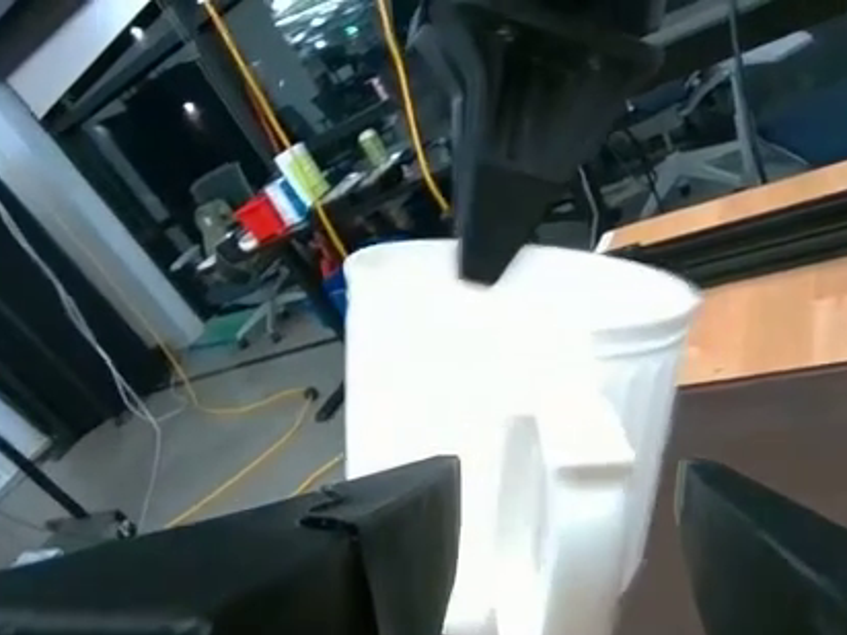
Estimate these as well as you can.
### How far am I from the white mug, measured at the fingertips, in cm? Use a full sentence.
The white mug lies roughly 3cm from the fingertips.

